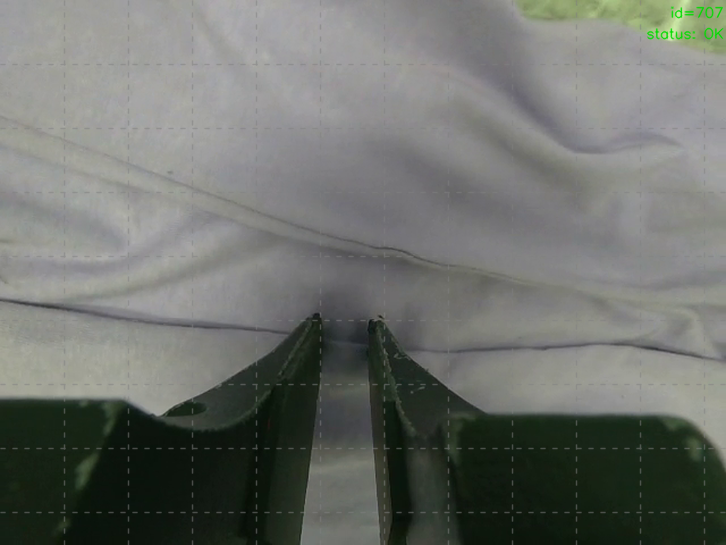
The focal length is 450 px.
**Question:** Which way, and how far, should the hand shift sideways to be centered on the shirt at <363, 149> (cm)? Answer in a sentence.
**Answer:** Laterally, the shirt at <363, 149> lies away from the gripper tips by 0.6 cm to the right.

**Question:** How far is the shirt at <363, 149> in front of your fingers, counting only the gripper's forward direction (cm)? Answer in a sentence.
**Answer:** In the gripper's forward direction, the gap from the tips to the shirt at <363, 149> measures 3.9 cm.

